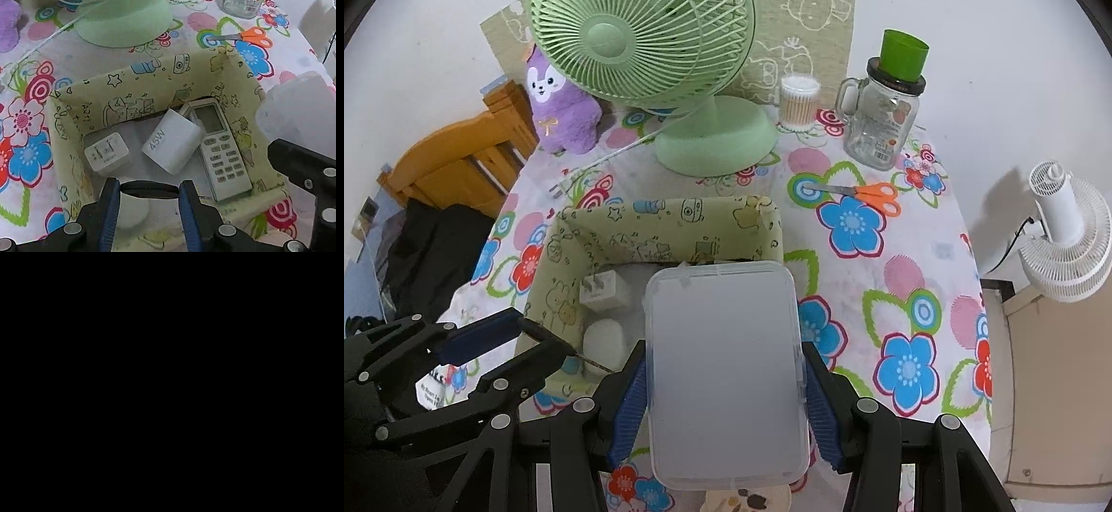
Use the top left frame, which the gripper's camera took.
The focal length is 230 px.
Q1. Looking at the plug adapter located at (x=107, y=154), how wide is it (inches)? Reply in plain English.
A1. I'd put it at 1.6 inches.

